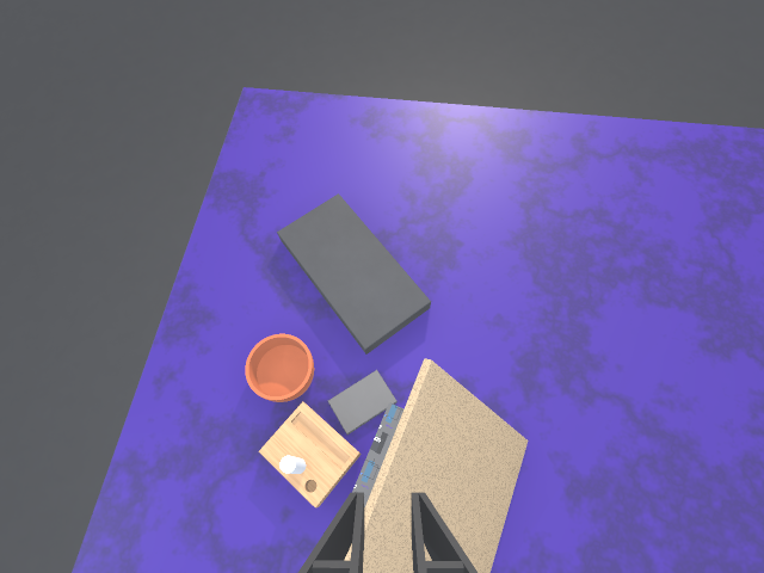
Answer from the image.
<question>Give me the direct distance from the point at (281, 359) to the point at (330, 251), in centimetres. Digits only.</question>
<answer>14.6</answer>
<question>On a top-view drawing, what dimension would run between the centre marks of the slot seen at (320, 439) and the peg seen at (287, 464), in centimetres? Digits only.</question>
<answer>3.4</answer>
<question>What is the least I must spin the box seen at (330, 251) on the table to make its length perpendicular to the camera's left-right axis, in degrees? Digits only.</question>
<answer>32</answer>
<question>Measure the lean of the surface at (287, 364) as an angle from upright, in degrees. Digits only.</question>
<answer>90</answer>
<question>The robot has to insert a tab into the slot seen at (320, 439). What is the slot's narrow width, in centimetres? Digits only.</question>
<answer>1.5</answer>
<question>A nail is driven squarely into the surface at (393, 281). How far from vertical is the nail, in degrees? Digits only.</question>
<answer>0</answer>
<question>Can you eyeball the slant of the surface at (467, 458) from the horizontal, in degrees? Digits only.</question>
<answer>53</answer>
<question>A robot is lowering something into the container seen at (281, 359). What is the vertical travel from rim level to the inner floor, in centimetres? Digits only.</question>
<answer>2.5</answer>
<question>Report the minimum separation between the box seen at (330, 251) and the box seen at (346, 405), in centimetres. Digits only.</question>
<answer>2.3</answer>
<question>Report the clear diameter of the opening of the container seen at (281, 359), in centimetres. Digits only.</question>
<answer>6.7</answer>
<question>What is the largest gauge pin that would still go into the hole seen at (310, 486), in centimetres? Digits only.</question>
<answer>1.2</answer>
